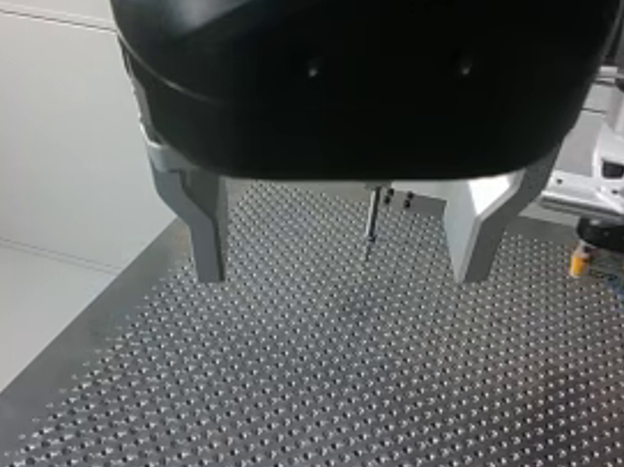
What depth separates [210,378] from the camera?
0.671 m

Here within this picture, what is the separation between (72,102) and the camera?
5.595 feet

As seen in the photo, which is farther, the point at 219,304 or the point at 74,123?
the point at 74,123

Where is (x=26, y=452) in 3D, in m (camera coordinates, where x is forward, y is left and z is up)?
(0.572, 0.237, -0.182)

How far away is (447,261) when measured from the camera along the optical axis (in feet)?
2.945

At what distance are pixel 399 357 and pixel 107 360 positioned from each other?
0.967 feet

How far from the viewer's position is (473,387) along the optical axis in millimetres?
699

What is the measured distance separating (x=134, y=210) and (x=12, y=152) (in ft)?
1.208

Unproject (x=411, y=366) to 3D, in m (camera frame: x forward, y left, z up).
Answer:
(0.715, -0.101, -0.136)

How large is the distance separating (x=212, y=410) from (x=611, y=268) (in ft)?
1.410

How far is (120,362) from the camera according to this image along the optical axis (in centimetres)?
67.7

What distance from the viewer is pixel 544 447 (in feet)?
2.094

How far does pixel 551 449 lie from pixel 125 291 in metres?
0.465

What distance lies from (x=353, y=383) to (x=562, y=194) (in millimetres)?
262

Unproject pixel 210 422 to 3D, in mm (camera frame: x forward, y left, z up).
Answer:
(622, 91, -169)

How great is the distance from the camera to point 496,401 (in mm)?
684

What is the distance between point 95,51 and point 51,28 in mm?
119

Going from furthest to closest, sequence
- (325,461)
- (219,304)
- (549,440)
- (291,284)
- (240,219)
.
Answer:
(240,219)
(291,284)
(219,304)
(549,440)
(325,461)

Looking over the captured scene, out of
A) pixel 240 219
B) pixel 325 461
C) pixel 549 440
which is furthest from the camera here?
pixel 240 219

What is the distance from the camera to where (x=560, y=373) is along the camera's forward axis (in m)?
0.728

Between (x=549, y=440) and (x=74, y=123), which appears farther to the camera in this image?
(x=74, y=123)

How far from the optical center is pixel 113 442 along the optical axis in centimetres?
58.9
